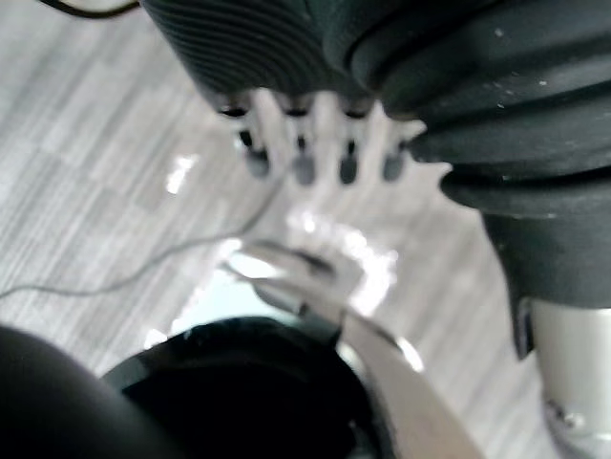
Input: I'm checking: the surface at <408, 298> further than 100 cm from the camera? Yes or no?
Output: no
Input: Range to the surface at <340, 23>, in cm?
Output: 6.2 cm
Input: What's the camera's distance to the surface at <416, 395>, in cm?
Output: 13.0 cm
